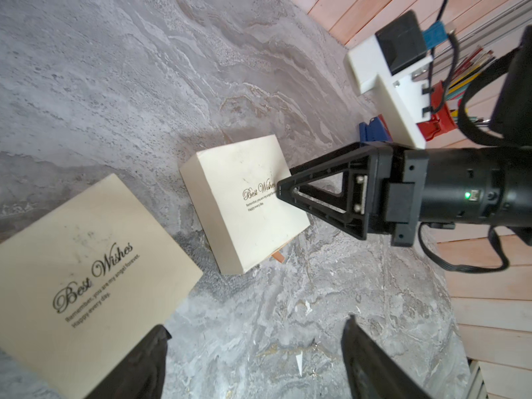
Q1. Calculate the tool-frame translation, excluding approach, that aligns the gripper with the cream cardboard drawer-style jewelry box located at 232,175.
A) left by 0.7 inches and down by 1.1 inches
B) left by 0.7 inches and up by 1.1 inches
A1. B)

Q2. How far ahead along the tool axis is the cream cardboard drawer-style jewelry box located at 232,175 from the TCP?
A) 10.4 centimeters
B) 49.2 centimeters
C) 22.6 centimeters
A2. A)

